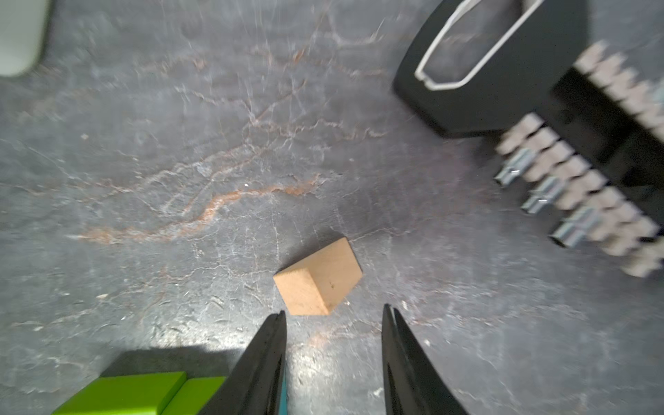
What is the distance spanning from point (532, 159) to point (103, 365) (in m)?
0.313

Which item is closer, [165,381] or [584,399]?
[165,381]

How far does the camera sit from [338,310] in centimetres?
16.5

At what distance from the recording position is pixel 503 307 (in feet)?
0.554

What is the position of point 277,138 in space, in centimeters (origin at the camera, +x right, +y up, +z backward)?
(-3.5, 4.2, -16.6)

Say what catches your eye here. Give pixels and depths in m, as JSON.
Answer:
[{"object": "tan prism", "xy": [319, 278], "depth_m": 0.135}, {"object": "black bit holder", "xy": [502, 72], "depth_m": 0.149}]

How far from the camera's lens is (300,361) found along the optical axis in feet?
0.536

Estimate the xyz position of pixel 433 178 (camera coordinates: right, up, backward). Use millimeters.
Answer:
(77, 15, -169)

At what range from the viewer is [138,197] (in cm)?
16.2

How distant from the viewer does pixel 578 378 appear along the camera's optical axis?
0.556ft

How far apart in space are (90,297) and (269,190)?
14.0 centimetres

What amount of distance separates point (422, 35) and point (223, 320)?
22.5 cm

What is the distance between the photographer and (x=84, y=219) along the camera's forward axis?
0.161 metres

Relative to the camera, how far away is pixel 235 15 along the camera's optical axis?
0.545 feet

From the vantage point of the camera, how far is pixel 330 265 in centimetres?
14.6

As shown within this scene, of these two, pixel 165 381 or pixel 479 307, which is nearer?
pixel 165 381

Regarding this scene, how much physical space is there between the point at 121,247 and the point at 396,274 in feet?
0.631
